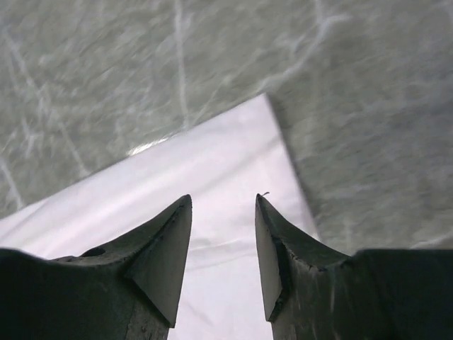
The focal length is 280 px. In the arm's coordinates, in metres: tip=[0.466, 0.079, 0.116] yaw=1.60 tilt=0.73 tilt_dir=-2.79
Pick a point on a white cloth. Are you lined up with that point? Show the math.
White cloth: pixel (231, 159)
Going straight down, the gripper lands at: (259, 167)
Offset right in the picture ≈ -0.026 m
Offset up in the picture ≈ 0.007 m
Picture right, in the arm's axes = (cos(yaw), sin(yaw)) = (cos(1.60), sin(1.60)) = (-0.029, 1.000)
Picture up, in the arm's axes = (-sin(yaw), cos(yaw)) = (-1.000, -0.029)
Move = offset right × picture right + offset up × picture up = -0.026 × (-0.029, 1.000) + 0.007 × (-1.000, -0.029) = (-0.006, -0.026) m
New position = tip + move = (0.466, 0.079) + (-0.006, -0.026) = (0.460, 0.053) m
Length of the move = √((-0.006)² + (-0.026)²) = 0.027 m
Lined up (within 0.02 m)? 0.027 ≥ 0.02, so no
